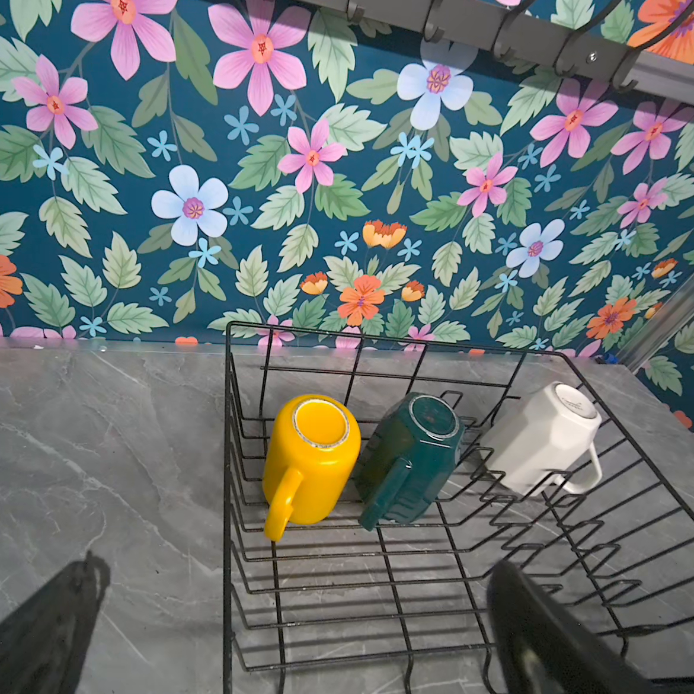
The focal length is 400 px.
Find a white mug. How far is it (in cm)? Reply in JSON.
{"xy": [539, 440], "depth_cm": 42.3}
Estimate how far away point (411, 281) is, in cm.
59.7
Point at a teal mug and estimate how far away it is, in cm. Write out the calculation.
Position in the image: (408, 458)
Edge pixels: (364, 527), (445, 402)
Apparent span = sqrt((445 - 364)**2 + (527 - 402)**2) = 149 px
Real span ~ 13.7 cm
Distance = focal length * real span / apparent span = 400 * 13.7 / 149 = 36.8 cm
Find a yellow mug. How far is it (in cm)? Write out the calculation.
Position in the image: (313, 445)
Edge pixels: (295, 522), (327, 397)
Apparent span = sqrt((327 - 295)**2 + (522 - 397)**2) = 129 px
Real span ~ 11.7 cm
Distance = focal length * real span / apparent span = 400 * 11.7 / 129 = 36.3 cm
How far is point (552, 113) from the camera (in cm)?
47.2
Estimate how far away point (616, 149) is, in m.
0.516
